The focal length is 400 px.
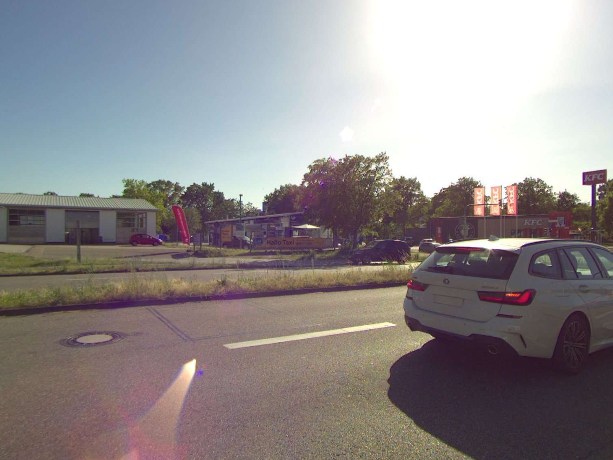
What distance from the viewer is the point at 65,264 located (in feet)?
61.1

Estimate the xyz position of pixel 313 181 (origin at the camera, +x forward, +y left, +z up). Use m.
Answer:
(32.62, -0.50, 3.76)

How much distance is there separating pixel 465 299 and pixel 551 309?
2.74 feet

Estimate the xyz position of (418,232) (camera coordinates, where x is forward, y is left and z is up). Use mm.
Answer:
(80950, -22302, -381)

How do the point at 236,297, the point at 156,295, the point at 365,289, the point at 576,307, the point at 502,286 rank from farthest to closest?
the point at 365,289
the point at 236,297
the point at 156,295
the point at 576,307
the point at 502,286

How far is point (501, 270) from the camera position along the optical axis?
14.5 feet

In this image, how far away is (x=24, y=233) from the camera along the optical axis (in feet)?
153

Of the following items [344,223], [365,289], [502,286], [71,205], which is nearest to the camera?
[502,286]

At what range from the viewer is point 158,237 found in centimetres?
4934

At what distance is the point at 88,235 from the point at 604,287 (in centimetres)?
5696

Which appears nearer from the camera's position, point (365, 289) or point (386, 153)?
point (365, 289)

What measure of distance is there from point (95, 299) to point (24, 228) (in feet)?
162

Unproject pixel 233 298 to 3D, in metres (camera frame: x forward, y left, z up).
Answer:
(8.90, 1.64, -1.48)

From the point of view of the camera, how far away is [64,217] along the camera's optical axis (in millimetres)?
49079

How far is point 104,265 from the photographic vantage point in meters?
19.2

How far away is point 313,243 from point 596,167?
241 ft

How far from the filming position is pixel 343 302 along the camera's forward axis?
8526 millimetres

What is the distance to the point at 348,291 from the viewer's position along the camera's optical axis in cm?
999

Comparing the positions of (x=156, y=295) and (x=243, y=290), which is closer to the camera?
(x=156, y=295)

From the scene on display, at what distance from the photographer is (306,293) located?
380 inches

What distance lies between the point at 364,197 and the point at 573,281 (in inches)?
1137

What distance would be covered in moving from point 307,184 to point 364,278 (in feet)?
70.4

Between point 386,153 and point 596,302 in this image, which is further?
point 386,153
